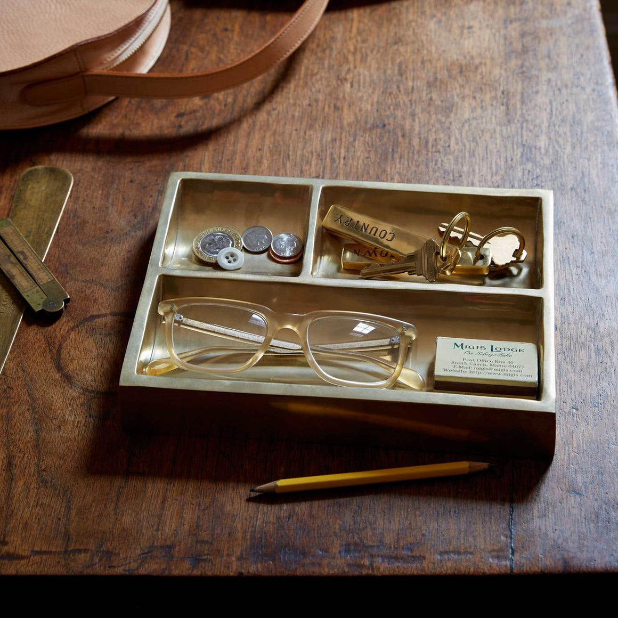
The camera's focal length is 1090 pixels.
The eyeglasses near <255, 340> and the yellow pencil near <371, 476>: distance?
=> 101 millimetres
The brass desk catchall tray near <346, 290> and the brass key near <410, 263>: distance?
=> 39 millimetres
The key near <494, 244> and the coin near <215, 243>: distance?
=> 161 millimetres
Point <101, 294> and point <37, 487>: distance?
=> 123 millimetres
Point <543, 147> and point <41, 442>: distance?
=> 354 millimetres
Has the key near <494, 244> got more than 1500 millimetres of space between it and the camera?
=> no
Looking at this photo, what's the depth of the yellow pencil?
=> 550 millimetres
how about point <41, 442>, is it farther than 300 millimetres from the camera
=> yes
